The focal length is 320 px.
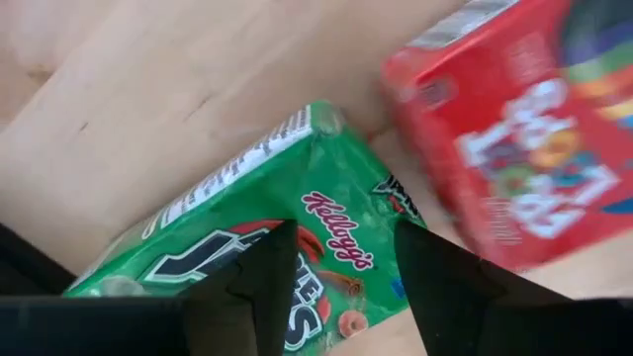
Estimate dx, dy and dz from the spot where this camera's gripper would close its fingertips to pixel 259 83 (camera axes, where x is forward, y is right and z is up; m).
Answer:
(0.002, -0.031, 0.053)

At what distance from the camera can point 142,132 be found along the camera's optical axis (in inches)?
4.67

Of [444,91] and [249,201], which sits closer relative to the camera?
[444,91]

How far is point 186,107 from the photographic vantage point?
11.5 centimetres

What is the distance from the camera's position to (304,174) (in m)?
0.093

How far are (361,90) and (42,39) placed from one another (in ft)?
0.350

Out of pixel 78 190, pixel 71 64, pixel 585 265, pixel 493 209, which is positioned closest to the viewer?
pixel 493 209

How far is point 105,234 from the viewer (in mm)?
140

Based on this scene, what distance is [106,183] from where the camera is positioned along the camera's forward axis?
5.04 inches

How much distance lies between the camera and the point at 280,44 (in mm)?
105

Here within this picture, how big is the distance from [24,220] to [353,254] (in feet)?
0.463

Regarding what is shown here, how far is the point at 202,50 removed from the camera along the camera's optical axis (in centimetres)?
10.6

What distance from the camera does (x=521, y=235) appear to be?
87mm

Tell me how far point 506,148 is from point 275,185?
0.061 m

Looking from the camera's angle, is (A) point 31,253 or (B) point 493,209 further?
(A) point 31,253

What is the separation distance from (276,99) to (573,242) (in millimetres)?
101

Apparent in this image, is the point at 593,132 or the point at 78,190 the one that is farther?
the point at 78,190

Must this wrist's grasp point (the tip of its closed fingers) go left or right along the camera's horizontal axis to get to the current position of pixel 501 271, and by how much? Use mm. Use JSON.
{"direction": "right", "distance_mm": 29}

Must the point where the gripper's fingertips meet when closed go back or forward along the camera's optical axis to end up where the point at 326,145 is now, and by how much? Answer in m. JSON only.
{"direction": "back", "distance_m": 0.021}

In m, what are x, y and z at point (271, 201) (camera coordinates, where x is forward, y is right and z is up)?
(0.096, -0.014, -0.006)

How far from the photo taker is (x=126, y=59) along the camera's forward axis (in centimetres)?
10.7

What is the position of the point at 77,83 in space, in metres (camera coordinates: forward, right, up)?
(0.110, -0.084, 0.034)

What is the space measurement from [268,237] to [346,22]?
7.2 centimetres

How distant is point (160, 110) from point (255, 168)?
0.050m

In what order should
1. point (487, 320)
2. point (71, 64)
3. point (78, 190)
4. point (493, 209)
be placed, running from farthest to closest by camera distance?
point (78, 190) → point (71, 64) → point (493, 209) → point (487, 320)

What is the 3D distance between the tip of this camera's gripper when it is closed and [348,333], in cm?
3.6

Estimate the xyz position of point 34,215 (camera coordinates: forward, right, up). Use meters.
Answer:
(0.135, -0.121, -0.015)
